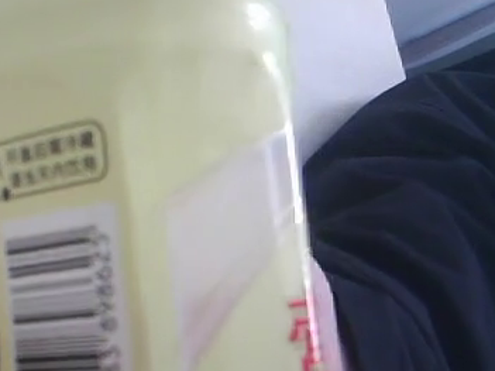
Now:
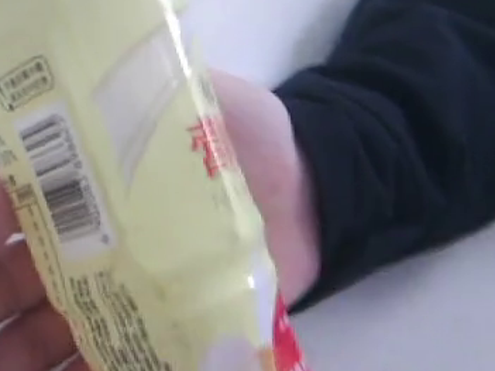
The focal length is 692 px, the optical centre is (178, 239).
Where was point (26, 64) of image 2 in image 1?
moved
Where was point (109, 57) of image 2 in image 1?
moved
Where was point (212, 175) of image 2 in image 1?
moved
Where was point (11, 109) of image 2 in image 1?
moved
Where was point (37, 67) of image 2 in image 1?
moved
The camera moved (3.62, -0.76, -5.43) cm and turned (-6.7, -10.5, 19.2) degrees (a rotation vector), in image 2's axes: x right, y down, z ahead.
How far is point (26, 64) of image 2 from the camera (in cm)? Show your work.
In image 1: it moved, so can't triangulate
Depth by eye ≈ 12.4 cm
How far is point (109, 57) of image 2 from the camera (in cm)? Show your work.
In image 1: it moved, so can't triangulate
Depth by eye ≈ 12.0 cm
